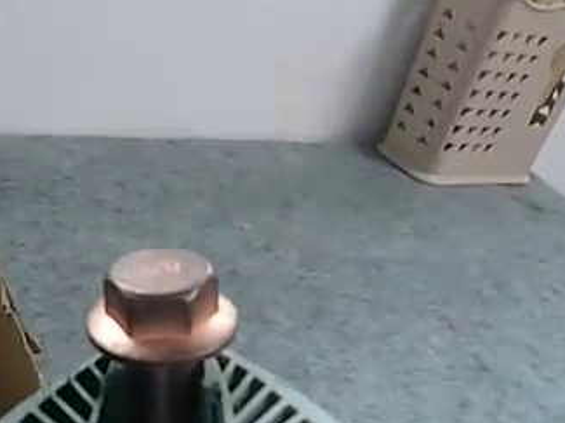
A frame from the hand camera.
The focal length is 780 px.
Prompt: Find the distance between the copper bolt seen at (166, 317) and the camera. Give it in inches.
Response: 4.4 inches.

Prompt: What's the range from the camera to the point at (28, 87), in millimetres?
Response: 488 millimetres.

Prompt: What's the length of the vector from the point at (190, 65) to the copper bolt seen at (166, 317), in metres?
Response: 0.466 metres.

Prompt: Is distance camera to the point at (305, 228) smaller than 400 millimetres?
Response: No.

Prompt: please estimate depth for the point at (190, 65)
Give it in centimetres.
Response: 55.8 centimetres.

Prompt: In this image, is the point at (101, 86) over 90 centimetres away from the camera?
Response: No.

